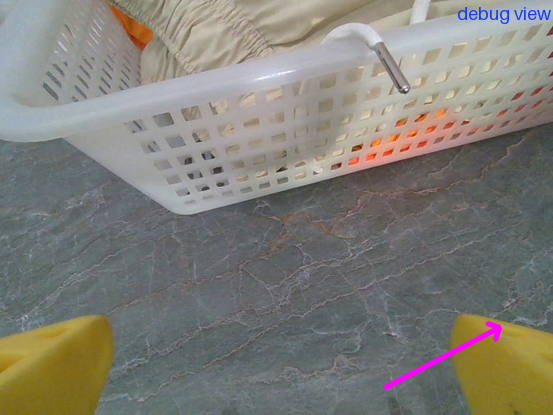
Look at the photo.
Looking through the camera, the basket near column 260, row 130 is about 14.5 cm away.
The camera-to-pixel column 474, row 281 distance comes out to 16.4 cm.
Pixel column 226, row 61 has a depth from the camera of 20.0 cm.
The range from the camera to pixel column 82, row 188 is 23.7 cm.
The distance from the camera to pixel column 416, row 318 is 15.6 cm.
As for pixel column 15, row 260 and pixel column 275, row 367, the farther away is pixel column 15, row 260.
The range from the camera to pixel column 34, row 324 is 17.7 cm.
